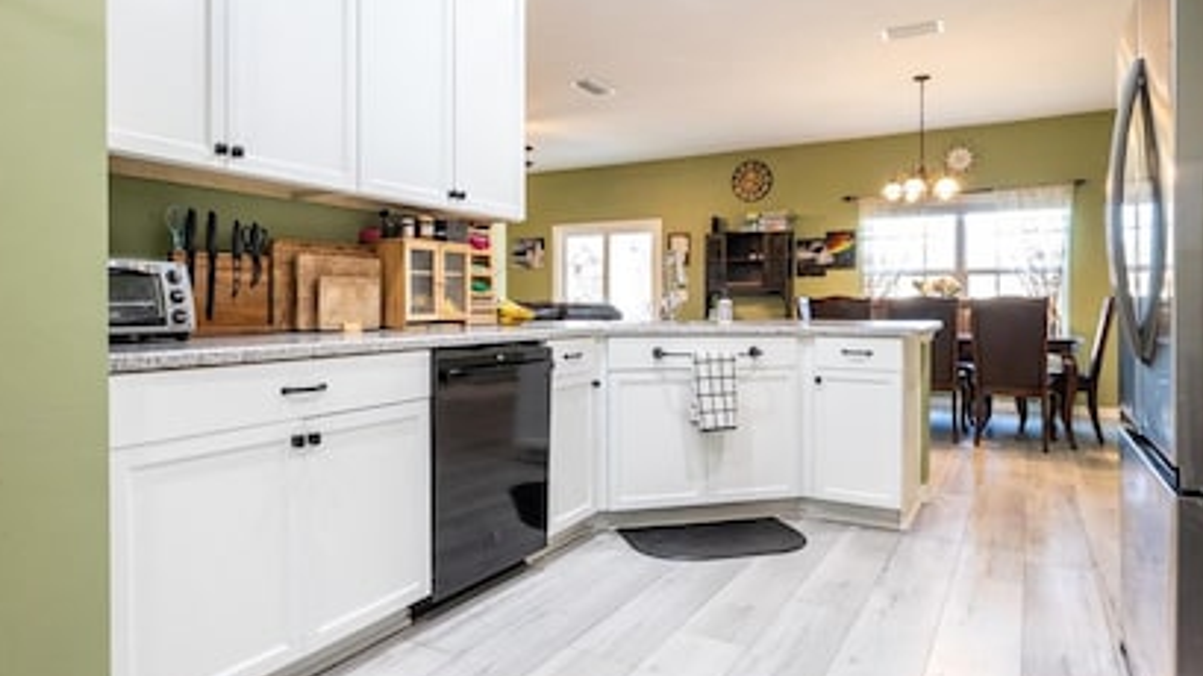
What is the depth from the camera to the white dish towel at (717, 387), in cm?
311.3
